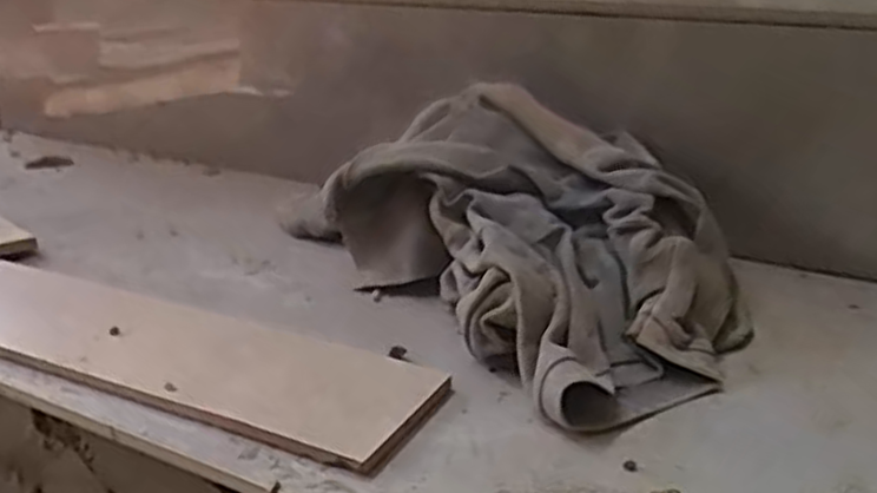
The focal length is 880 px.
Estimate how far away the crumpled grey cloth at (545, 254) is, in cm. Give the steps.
Edge pixels: (367, 147), (712, 388)
Physical size: about 26.4 cm
Size in the image = sqrt((712 - 367)^2 + (388 - 147)^2) = 421 px
Distance from the camera = focal length * physical size / size in the image = 880 * 26.4 / 421 = 55.2 cm
